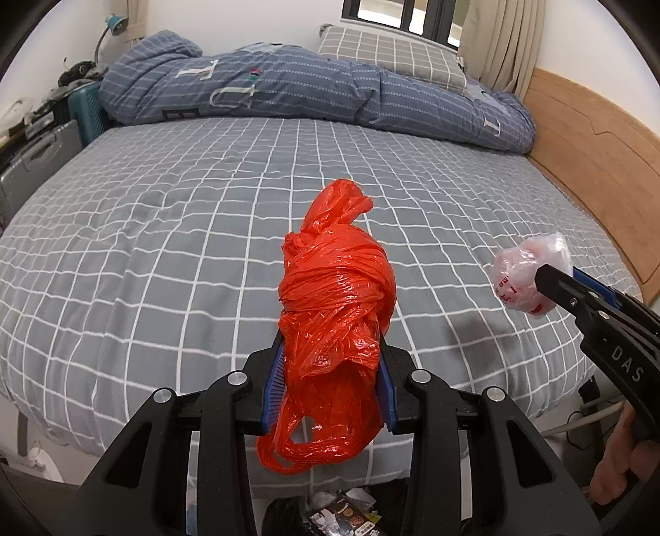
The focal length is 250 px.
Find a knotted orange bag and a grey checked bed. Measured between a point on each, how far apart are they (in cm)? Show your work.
Knotted orange bag: pixel (334, 313), depth ~ 9.0 cm
Grey checked bed: pixel (173, 231), depth ~ 26.4 cm
Gap in the image plane ~ 19.8 cm
Depth gap = 26.4 - 9.0 = 17.4 cm
Distance = sqrt(gap in the image plane**2 + depth gap**2) = sqrt(19.8**2 + 17.4**2) = 26.4 cm
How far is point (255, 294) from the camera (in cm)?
23.2
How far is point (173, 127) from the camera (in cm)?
60.9
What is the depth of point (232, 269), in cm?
24.7
